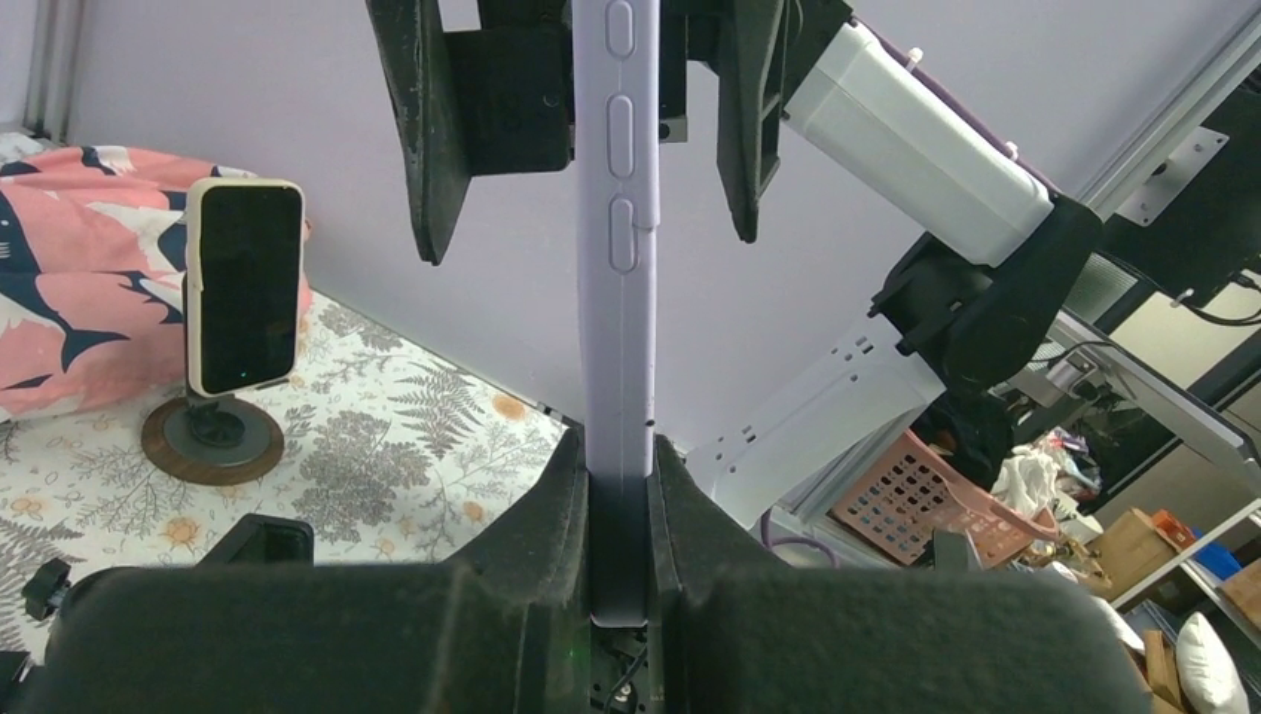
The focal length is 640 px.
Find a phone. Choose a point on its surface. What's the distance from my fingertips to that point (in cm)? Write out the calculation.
Where the fingertips would meet: at (624, 444), depth ≈ 14.9 cm
Phone: at (247, 211), depth ≈ 41.6 cm
Forward = object depth - fingertip depth = 41.6 - 14.9 = 26.7 cm
Right of the fingertips ≈ -25.2 cm
Down from the fingertips ≈ -11.8 cm
Distance = √(forward² + right² + down²) = √(26.7² + (-25.2)² + (-11.8)²) = 38.6 cm
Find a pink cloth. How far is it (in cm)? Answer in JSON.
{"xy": [94, 237], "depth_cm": 49.4}
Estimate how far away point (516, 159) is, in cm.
24.4
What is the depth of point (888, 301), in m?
0.450
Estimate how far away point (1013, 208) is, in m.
0.369
